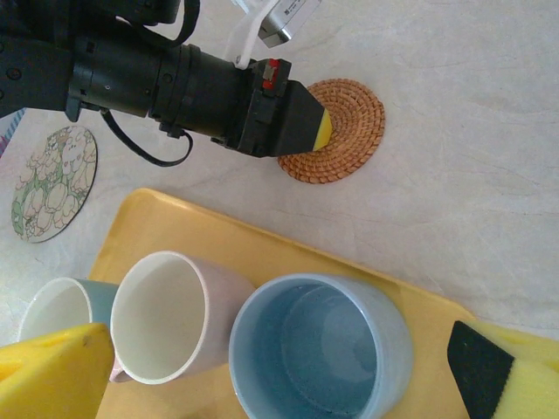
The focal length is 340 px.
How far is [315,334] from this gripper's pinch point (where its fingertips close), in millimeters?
185

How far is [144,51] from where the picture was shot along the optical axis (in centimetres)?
20.8

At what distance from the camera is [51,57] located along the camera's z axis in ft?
0.601

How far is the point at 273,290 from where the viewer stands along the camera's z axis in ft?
0.684

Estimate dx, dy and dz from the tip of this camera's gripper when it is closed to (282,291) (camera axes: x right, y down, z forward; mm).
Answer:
(3, 16, 124)

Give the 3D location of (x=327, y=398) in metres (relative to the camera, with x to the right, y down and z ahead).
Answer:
(0.037, 0.136, 0.247)

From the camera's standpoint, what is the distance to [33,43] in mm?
175

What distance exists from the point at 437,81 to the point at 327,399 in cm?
27.0

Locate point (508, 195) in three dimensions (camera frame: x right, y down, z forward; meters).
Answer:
(0.166, -0.010, 0.241)

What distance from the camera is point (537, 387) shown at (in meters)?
0.063

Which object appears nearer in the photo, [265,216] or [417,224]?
[417,224]

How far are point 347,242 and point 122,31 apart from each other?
0.707 ft

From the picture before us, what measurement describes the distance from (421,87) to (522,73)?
0.072 metres

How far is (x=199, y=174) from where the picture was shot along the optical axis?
0.376 metres

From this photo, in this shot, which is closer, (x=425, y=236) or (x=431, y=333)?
(x=431, y=333)

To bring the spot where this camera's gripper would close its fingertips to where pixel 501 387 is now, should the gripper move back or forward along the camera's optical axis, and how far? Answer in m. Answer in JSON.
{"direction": "back", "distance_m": 0.020}

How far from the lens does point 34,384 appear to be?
0.065m

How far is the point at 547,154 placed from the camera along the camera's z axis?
239mm

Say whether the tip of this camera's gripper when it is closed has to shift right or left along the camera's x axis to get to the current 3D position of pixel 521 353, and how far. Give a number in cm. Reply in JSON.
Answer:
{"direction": "right", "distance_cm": 4.9}

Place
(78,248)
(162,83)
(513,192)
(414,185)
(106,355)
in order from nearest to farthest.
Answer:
(106,355)
(162,83)
(513,192)
(414,185)
(78,248)

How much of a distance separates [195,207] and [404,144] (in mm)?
209

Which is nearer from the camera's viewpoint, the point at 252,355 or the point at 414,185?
the point at 252,355

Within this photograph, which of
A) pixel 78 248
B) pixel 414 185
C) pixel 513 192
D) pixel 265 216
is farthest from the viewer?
pixel 78 248

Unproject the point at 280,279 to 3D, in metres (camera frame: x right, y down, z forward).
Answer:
(0.003, 0.041, 0.202)

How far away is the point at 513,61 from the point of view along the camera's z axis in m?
0.267

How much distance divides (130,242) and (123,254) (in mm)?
16

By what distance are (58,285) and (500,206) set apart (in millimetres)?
337
